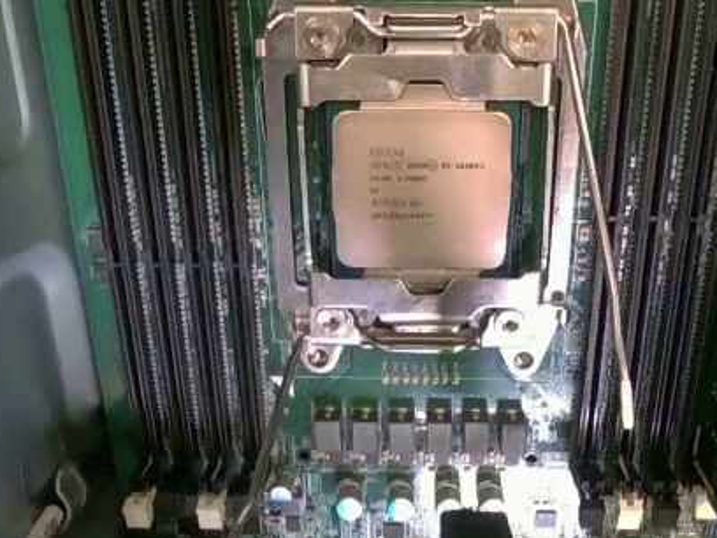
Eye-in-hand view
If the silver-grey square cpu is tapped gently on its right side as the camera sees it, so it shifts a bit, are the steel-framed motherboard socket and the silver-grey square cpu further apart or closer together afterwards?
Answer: closer together
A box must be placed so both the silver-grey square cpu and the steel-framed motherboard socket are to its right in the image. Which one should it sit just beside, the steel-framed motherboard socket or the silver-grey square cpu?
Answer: the steel-framed motherboard socket
